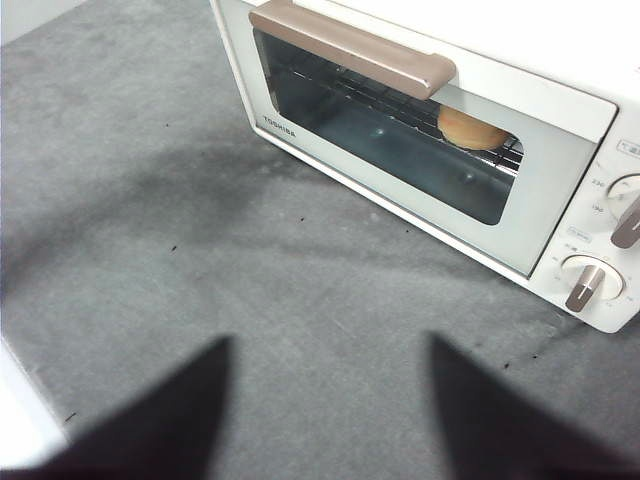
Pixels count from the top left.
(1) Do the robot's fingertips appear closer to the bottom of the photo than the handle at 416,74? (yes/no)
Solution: Yes.
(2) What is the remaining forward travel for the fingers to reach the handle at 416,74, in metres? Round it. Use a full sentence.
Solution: Looking down the gripper's axis, the fingertips are behind the handle at 416,74 by 0.14 metres.
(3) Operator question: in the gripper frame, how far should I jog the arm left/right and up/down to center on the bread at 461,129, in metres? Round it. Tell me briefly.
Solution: Shift 0.09 metres right and 0.03 metres up.
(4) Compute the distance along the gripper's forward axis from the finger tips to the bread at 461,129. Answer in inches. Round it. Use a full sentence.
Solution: Depth-wise, along the approach, the bread at 461,129 lies in front of the fingers by 9 inches.
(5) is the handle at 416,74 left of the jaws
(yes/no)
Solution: no
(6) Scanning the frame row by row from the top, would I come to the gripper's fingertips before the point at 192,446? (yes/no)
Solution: Yes.
